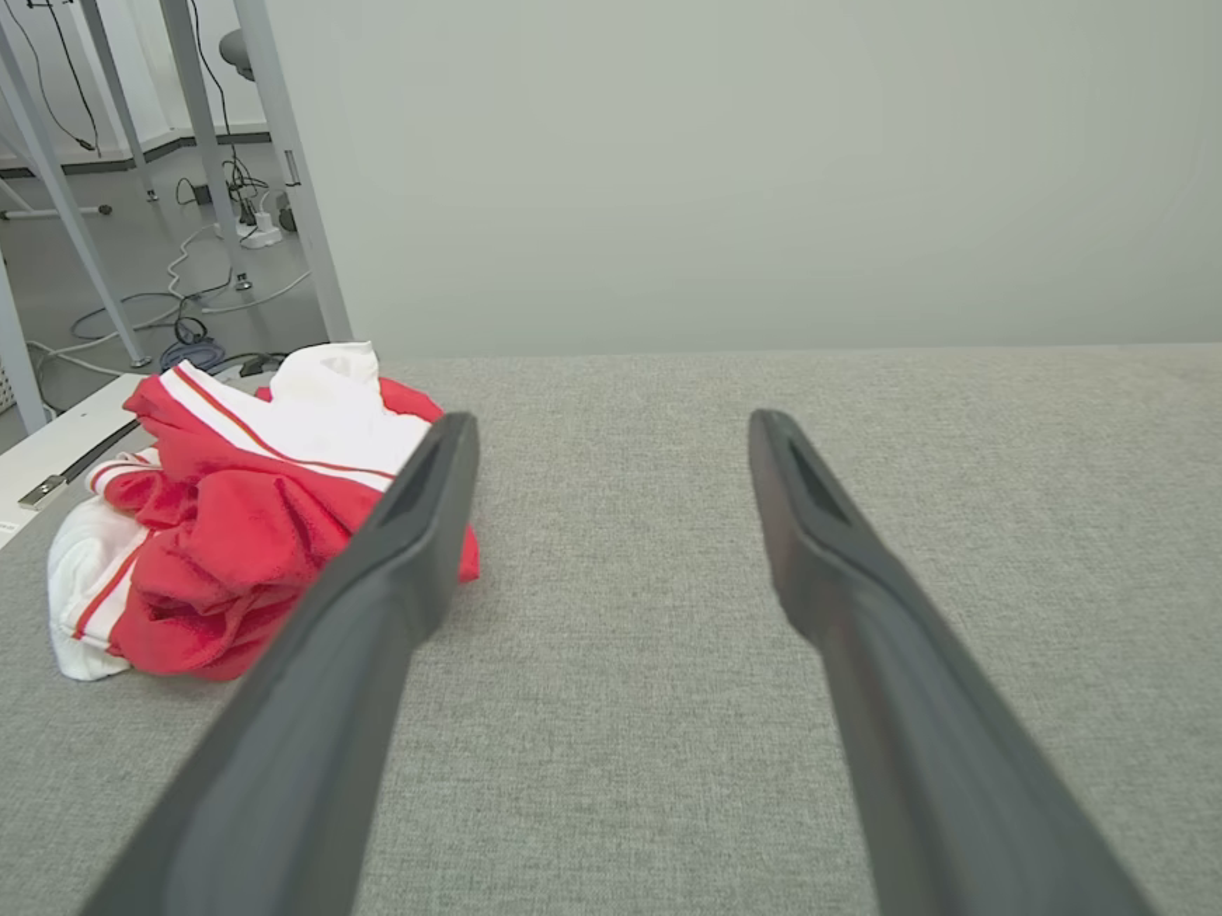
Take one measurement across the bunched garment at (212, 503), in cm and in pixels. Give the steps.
True span ≈ 19.5 cm
Endpoints: (69, 677), (344, 344)
Span in the image = √((344 − 69)² + (677 − 344)²) = 432 px
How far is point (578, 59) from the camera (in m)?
0.586
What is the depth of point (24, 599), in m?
0.320
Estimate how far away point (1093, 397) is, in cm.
39.0
